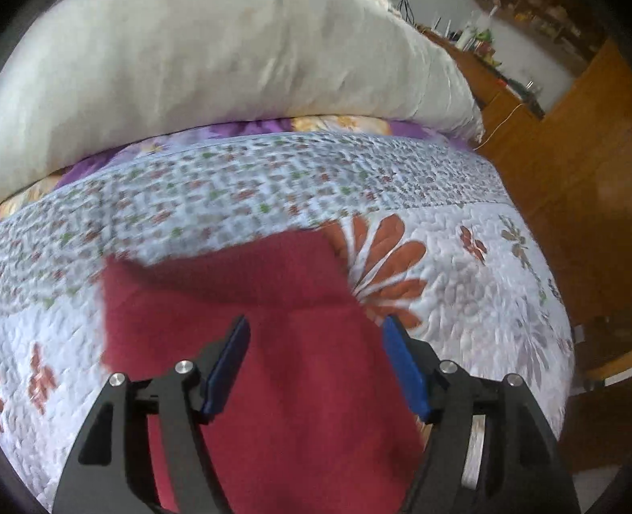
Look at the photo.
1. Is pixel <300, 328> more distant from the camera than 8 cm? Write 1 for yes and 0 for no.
1
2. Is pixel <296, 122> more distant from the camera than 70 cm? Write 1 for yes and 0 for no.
0
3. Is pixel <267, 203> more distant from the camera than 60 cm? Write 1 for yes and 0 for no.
0
